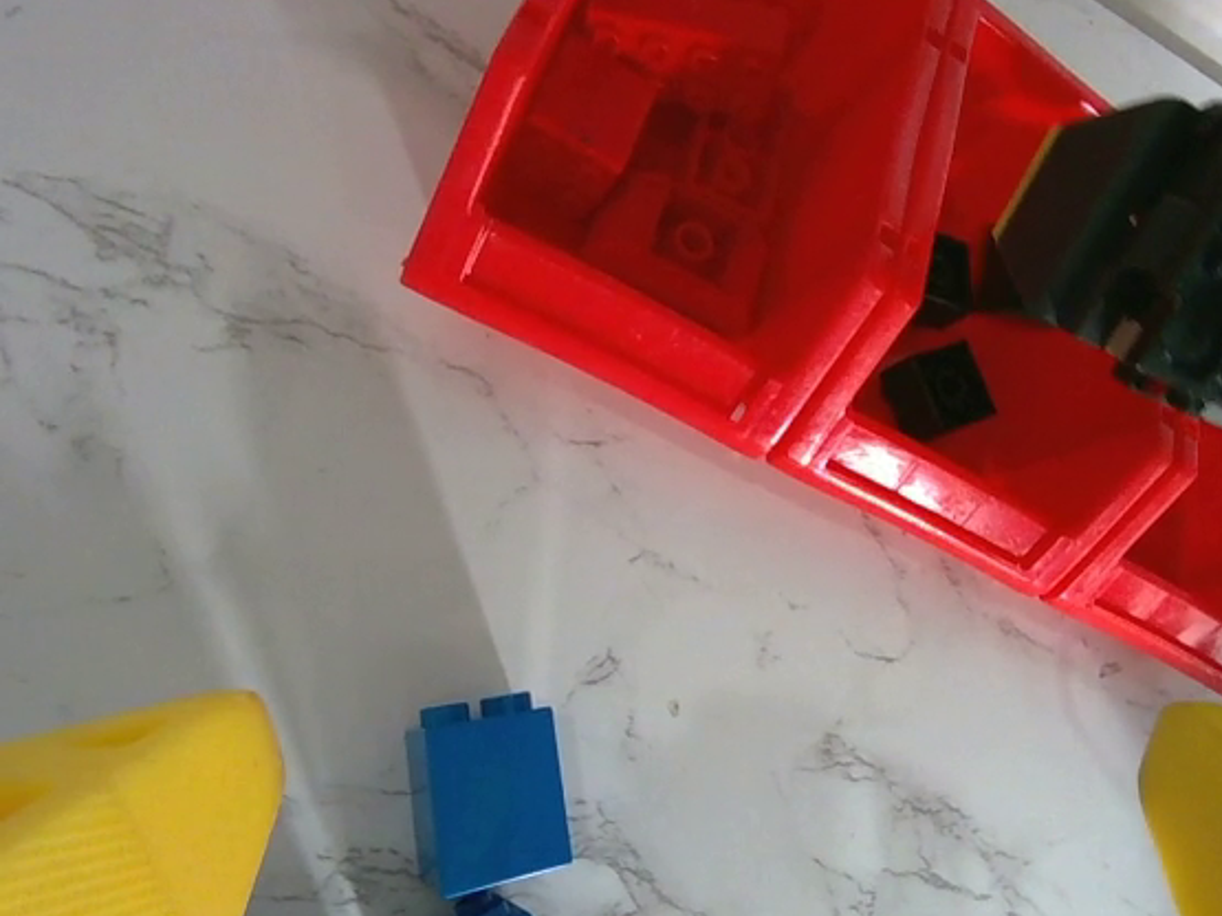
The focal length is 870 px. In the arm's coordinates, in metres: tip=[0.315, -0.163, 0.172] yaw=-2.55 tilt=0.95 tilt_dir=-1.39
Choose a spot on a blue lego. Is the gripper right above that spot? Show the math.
Blue lego: pixel (487, 776)
Where the gripper would land: (446, 749)
Error right in the image ≈ 0.010 m
Error up in the image ≈ -0.005 m
Image right, in the arm's axes = (cos(yaw), sin(yaw)) = (cos(-2.55), sin(-2.55)) = (-0.830, -0.558)
Image up, in the arm's axes = (-sin(yaw), cos(yaw)) = (0.558, -0.830)
Move = error right × image right + error up × image up = 0.010 × (-0.830, -0.558) + (-0.005) × (0.558, -0.830) = (-0.011, -0.001) m
New position = tip + move = (0.315, -0.163) + (-0.011, -0.001) = (0.304, -0.164) m
Distance to move = √((-0.011)² + (-0.001)²) = 0.011 m
Lined up (within 0.02 m)? 0.011 < 0.02, so yes
